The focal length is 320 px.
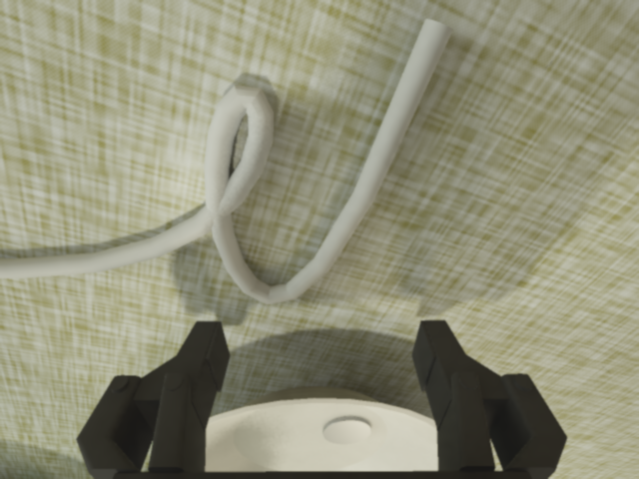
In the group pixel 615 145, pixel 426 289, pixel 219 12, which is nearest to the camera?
pixel 219 12

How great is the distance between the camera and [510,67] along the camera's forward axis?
78mm

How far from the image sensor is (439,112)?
0.08 meters

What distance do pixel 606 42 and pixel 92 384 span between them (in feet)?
0.70

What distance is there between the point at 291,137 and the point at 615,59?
0.269ft

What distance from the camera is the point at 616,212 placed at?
0.338ft

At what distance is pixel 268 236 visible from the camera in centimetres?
10.3

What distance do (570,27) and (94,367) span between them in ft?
0.64

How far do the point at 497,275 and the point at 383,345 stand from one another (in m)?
0.05

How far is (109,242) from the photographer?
102 millimetres

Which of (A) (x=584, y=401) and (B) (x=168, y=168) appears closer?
(B) (x=168, y=168)

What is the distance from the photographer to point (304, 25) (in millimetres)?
72

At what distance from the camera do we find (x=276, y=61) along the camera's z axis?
7.5cm

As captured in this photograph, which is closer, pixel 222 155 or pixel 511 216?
pixel 222 155

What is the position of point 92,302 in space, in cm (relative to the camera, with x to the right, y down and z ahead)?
(-8.2, 2.3, 11.6)

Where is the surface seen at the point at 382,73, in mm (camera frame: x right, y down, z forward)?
(15, -40, 78)

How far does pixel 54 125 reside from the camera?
0.08m
